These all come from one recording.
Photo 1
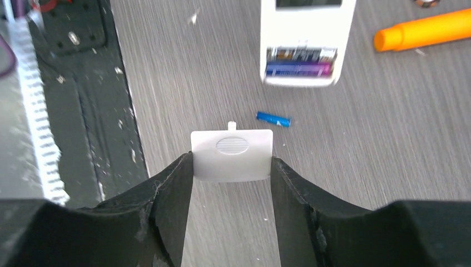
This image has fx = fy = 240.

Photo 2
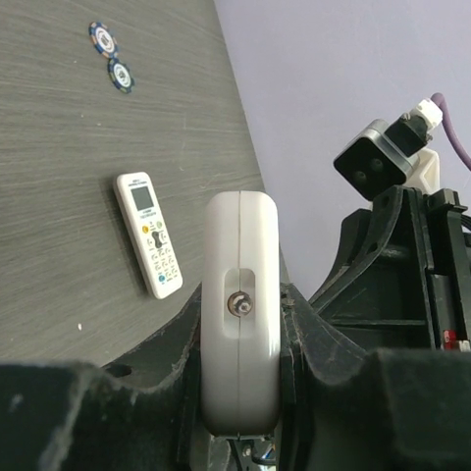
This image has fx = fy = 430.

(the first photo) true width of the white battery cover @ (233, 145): 1.9 in.
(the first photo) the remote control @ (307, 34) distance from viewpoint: 5.7 in.
